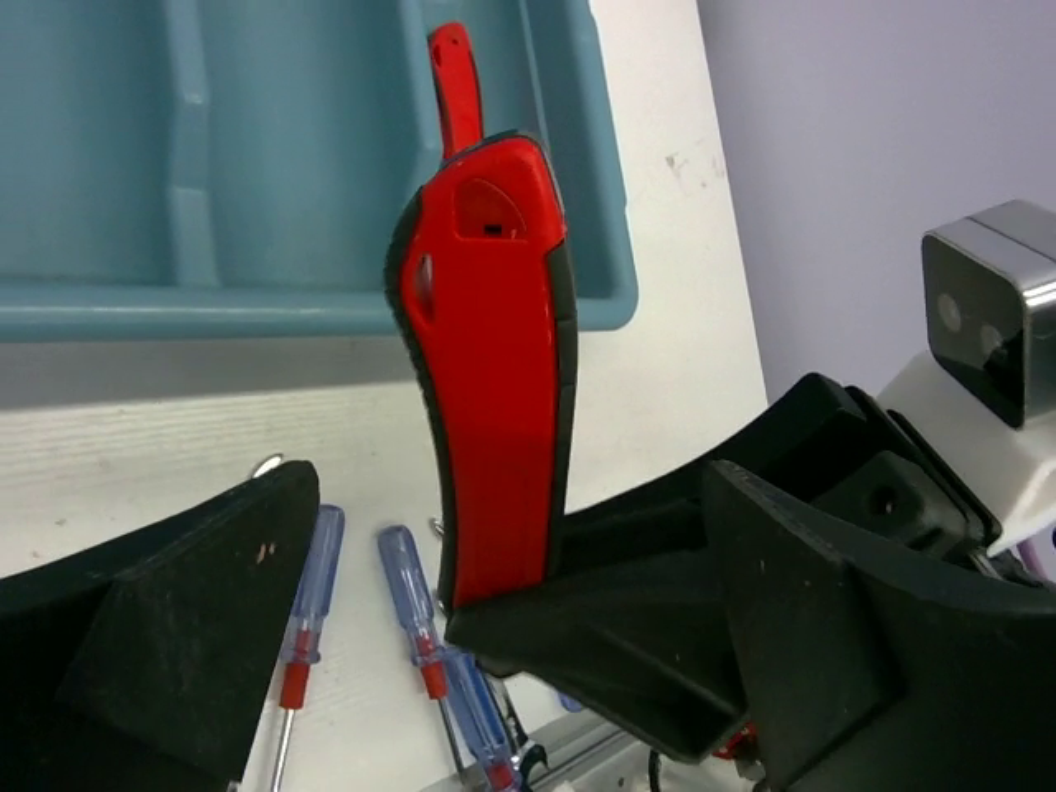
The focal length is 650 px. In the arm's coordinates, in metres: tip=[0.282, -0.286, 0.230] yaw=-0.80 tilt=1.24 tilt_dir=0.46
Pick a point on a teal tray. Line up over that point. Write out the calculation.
Teal tray: pixel (233, 193)
Spot straight below the gripper: (471, 481)
Gap right in the image ≈ -0.014 m
Gap up in the image ≈ 0.171 m
Image right, in the arm's axes = (cos(yaw), sin(yaw)) = (cos(-0.80), sin(-0.80)) = (0.697, -0.717)
Image up, in the arm's axes = (-sin(yaw), cos(yaw)) = (0.717, 0.697)
Move = gap right · image right + gap up · image up = -0.014 · (0.697, -0.717) + 0.171 · (0.717, 0.697) = (0.113, 0.129) m
Goal = tip + move = (0.282, -0.286) + (0.113, 0.129) = (0.395, -0.157) m
Distance to move = √(0.113² + 0.129²) = 0.171 m
Already lined up (within 0.02 m)? 0.171 ≥ 0.02, so no
